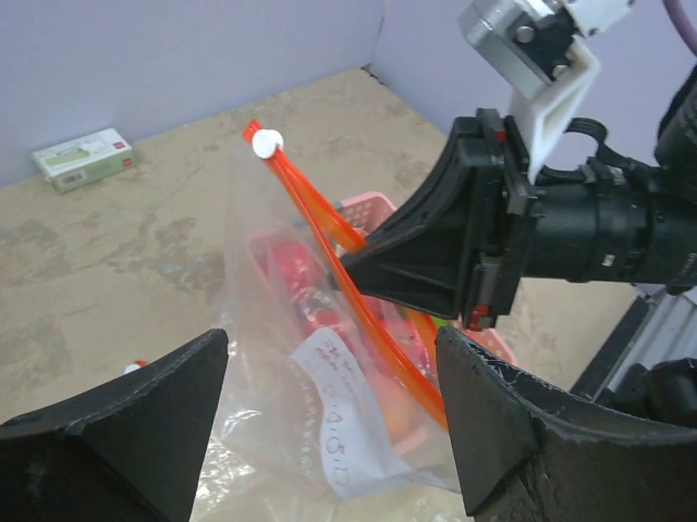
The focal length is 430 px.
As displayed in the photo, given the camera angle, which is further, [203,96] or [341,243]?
[203,96]

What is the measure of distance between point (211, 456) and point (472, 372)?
1.336ft

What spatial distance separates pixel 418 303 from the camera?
24.4cm

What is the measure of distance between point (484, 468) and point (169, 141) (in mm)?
701

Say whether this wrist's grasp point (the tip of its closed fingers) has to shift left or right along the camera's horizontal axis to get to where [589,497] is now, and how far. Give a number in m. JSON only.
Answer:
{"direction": "right", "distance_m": 0.040}

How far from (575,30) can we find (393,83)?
0.836 m

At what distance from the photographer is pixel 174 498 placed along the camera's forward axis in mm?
105

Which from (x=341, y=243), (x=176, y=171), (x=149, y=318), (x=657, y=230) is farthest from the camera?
(x=176, y=171)

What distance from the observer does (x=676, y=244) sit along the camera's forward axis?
0.626ft

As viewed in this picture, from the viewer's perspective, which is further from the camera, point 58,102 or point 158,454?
point 58,102

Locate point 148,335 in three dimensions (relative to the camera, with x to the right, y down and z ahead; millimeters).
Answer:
(-240, 83, 493)

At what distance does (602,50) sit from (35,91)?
2.540 ft

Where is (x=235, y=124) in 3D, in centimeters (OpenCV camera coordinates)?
(-20.3, -24.2, 72.6)

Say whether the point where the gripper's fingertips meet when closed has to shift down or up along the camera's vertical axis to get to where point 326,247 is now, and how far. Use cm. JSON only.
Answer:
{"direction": "up", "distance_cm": 3.5}

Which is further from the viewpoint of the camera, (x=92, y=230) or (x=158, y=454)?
(x=92, y=230)

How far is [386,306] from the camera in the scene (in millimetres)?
275

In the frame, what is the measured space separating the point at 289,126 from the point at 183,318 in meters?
0.401

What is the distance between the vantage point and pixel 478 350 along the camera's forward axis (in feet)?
0.414

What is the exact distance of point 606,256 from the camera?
0.198 metres

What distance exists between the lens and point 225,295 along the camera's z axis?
1.773 feet

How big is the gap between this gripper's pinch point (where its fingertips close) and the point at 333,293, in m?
0.110

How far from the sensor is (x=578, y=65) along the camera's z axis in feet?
0.508

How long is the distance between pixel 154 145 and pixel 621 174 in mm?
653

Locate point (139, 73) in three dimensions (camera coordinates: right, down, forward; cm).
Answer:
(-30.5, -27.3, 59.7)

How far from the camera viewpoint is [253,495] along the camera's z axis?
0.423 m

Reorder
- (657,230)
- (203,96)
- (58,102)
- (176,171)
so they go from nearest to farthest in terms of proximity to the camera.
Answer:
(657,230) → (58,102) → (176,171) → (203,96)

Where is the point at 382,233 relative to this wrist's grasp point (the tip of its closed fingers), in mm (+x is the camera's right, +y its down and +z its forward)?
(24, -43, 91)
